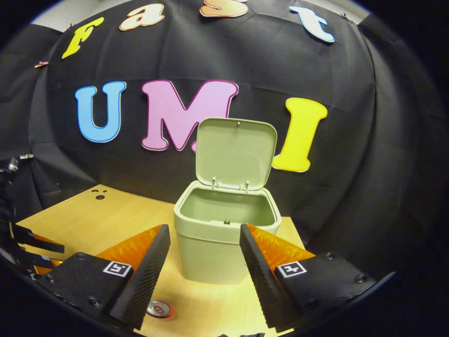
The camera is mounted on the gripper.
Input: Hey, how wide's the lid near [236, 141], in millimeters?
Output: It measures about 192 mm.
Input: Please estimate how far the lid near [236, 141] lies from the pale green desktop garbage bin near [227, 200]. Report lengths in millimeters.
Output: Estimated: 187 mm.
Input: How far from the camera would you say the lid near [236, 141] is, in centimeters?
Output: About 38.7 cm from the camera.
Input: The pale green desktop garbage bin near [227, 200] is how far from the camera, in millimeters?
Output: Around 443 mm.
